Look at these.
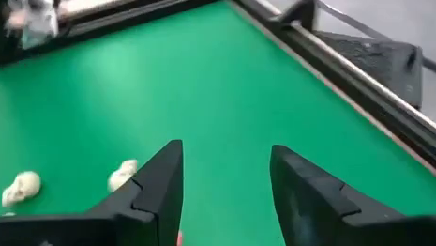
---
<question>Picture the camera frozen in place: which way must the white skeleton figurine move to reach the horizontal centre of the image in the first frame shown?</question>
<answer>right</answer>
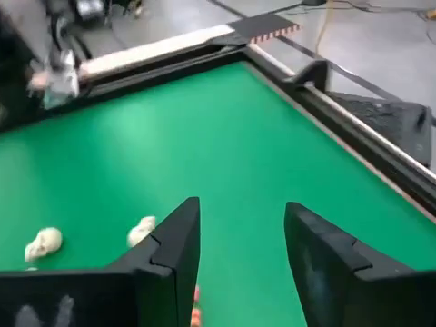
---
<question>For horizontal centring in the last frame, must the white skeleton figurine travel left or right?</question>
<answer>right</answer>
